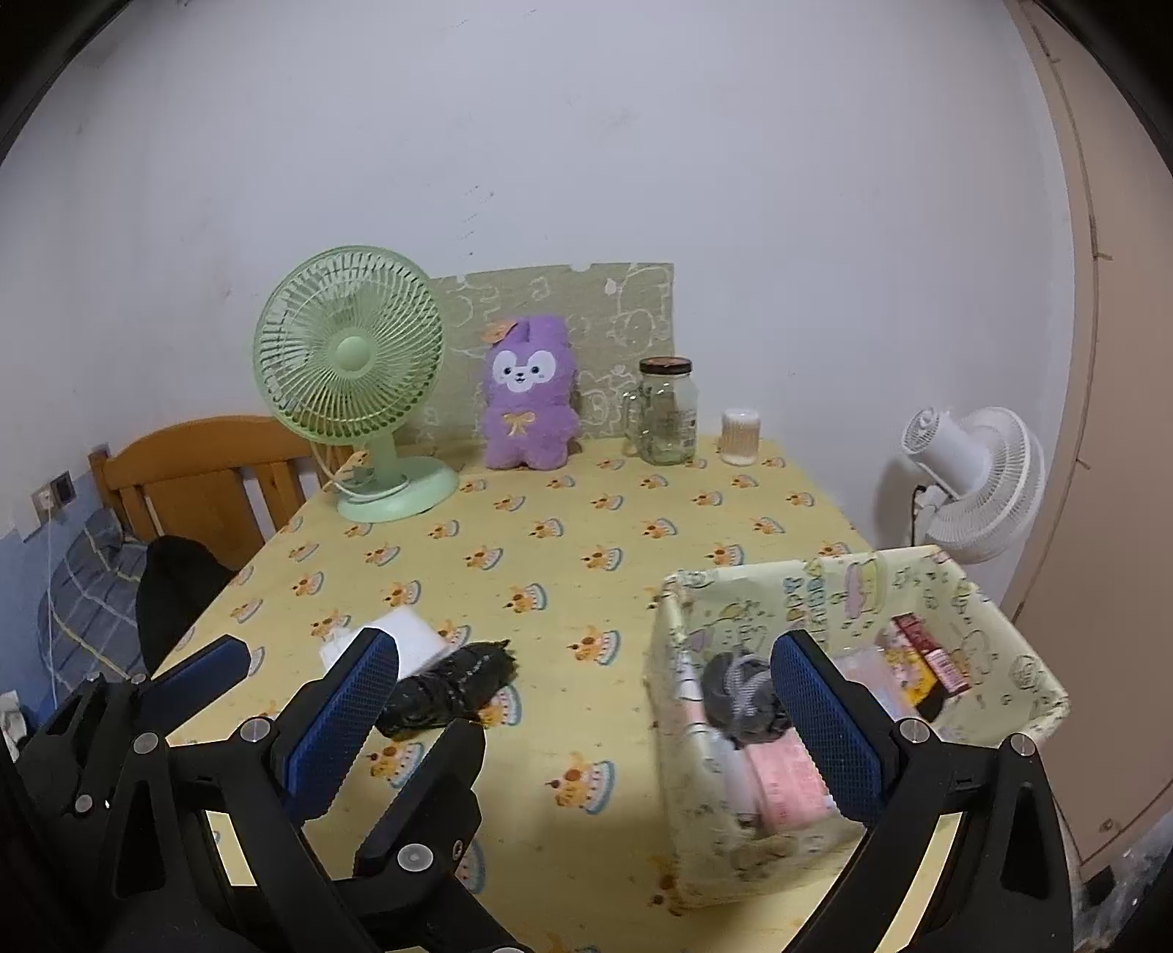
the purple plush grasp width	11.8 centimetres
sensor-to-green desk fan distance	37.8 centimetres
